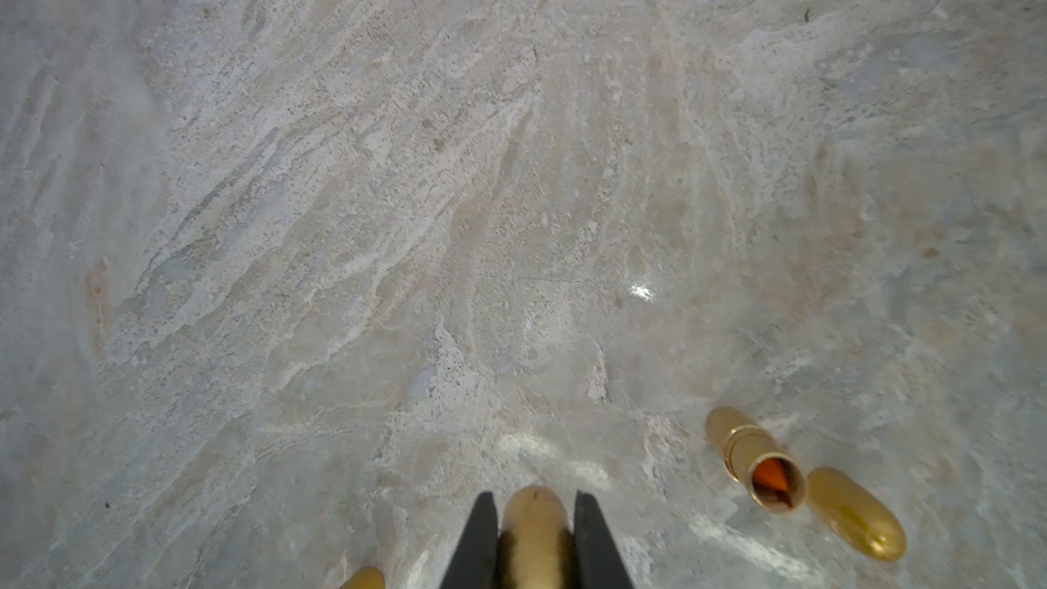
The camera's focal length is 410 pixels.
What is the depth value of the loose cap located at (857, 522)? 137 mm
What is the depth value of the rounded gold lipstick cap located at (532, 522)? 82 mm
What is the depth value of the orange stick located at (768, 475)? 124 mm
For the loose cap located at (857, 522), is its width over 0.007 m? Yes
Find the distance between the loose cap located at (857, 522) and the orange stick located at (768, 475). 45 mm
